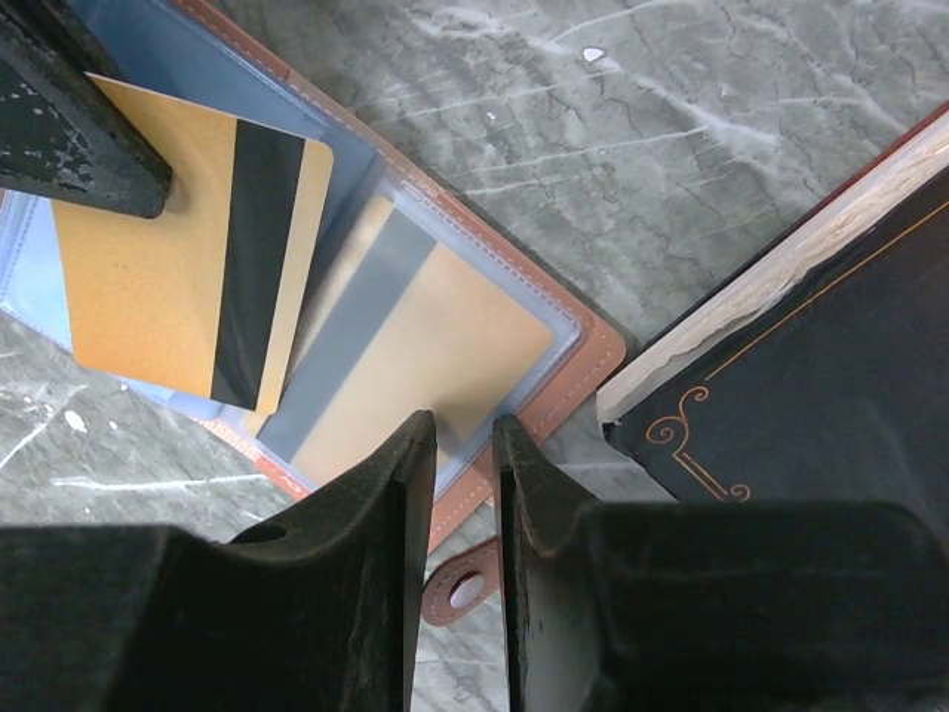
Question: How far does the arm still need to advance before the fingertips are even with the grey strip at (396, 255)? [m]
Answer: ~0.026 m

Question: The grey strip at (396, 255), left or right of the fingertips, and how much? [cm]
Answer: 1.9 cm left

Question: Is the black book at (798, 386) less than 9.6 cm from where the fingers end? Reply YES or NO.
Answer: YES

